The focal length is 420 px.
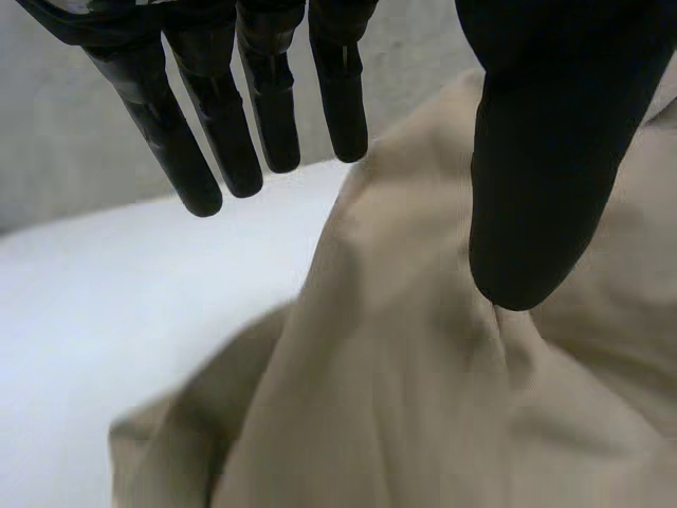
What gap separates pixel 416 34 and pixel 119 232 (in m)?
0.570

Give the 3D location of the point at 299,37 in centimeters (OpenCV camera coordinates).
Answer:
(-6.2, -34.5, 64.7)

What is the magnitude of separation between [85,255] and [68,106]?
0.777ft

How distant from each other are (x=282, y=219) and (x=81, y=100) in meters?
0.358

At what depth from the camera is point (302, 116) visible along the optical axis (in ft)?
2.301

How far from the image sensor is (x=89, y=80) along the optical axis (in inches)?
23.39

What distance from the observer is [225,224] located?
55.4cm

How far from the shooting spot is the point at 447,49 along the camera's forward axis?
72.2cm

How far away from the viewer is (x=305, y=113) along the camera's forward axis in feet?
2.297

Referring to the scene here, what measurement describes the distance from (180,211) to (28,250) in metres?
0.214

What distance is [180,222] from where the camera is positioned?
586 mm

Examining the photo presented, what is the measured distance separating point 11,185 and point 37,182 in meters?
0.035

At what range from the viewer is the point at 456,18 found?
0.703 meters

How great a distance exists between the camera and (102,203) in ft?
2.190

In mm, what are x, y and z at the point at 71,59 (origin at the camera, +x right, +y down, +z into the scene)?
(-377, -278, 578)

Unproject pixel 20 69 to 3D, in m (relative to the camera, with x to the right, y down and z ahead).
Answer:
(-0.438, -0.259, 0.566)

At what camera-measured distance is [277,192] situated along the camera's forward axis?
64.0 cm

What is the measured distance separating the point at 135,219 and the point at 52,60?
24.1 cm
